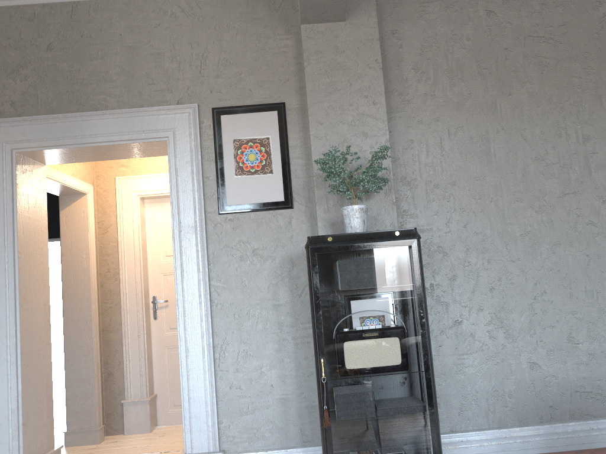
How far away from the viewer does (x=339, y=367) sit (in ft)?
8.28

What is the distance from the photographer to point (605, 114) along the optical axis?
3.33 metres

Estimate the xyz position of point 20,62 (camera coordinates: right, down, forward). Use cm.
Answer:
(-192, -103, 329)

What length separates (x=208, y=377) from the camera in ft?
10.2

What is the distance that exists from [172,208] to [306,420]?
59.4 inches

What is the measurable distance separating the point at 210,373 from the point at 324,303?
1.00 metres

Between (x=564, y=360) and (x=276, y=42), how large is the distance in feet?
8.70

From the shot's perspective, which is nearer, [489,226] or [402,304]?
[402,304]

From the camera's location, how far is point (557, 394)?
123 inches

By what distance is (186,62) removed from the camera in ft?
10.9

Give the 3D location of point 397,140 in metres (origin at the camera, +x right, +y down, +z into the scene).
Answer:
(0.45, -0.54, 3.28)

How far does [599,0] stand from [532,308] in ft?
6.72

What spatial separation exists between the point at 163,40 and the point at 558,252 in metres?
2.80

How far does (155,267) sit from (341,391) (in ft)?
10.4

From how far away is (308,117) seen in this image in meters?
3.25

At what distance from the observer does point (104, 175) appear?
5043mm

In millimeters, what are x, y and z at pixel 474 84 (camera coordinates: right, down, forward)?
(949, -908, 3330)

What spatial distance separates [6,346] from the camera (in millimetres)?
3088

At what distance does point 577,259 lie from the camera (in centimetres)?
322

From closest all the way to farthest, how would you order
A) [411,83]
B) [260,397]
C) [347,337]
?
[347,337]
[260,397]
[411,83]

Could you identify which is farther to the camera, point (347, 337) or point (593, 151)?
point (593, 151)

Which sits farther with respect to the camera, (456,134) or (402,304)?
(456,134)

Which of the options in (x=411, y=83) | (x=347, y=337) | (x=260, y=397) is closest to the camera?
(x=347, y=337)
